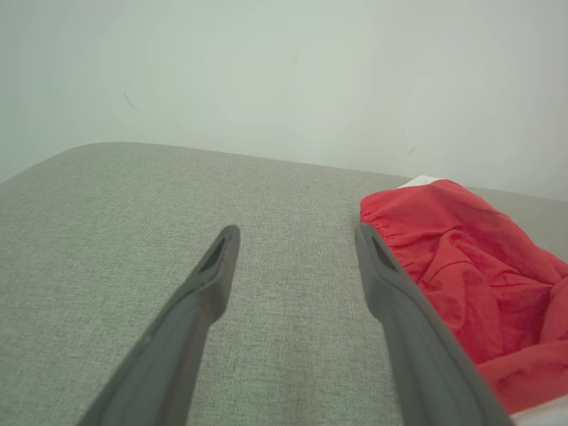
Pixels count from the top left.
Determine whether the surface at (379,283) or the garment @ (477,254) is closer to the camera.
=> the surface at (379,283)
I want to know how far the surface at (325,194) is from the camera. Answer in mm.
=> approx. 353 millimetres
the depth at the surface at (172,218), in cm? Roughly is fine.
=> approx. 28 centimetres
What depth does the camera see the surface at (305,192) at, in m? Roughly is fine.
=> approx. 0.35 metres
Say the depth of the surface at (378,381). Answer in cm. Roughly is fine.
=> approx. 17 centimetres
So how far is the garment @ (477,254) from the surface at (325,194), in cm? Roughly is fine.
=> approx. 18 centimetres
